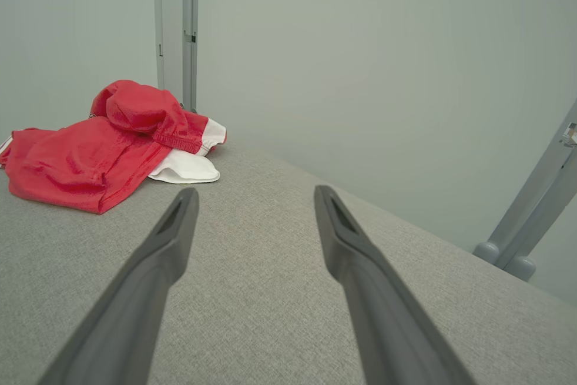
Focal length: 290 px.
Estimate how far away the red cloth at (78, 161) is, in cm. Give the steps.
Real size ≈ 23.7 cm
Edges: (13, 193), (183, 111)
Size in pixels = √((183 − 13)² + (193 − 111)²) = 189 px
Distance = focal length × real size ÷ size in pixels = 290 × 23.7 ÷ 189 = 36.4 cm
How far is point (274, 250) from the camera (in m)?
0.297
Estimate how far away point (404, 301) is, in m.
0.064
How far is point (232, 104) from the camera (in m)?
0.962
